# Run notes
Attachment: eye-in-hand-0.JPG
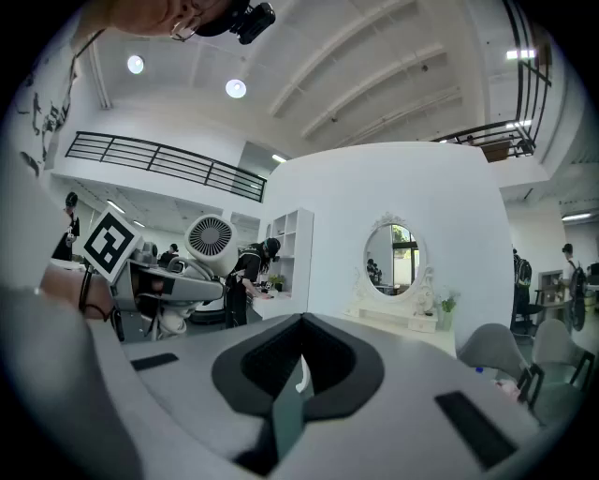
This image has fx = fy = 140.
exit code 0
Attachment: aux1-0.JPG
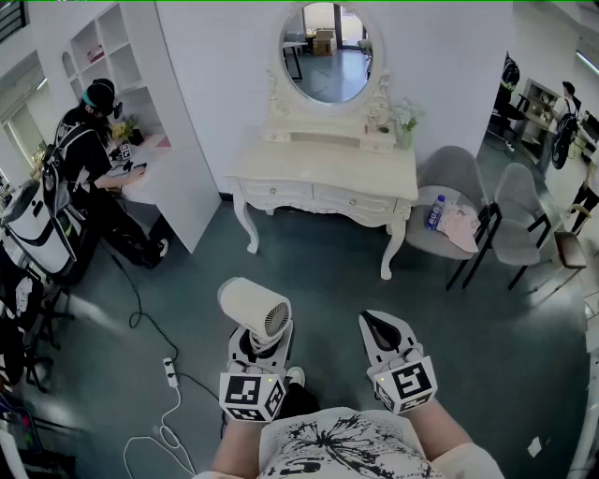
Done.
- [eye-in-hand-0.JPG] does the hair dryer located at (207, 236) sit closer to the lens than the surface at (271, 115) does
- yes
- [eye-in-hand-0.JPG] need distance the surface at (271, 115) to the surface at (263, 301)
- around 571 centimetres
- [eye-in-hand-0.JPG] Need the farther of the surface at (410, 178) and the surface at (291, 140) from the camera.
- the surface at (291, 140)
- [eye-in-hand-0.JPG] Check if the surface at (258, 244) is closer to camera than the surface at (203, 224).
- no
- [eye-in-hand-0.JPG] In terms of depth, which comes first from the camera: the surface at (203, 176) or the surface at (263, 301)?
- the surface at (263, 301)
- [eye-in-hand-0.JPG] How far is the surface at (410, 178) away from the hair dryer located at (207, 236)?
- around 143 centimetres
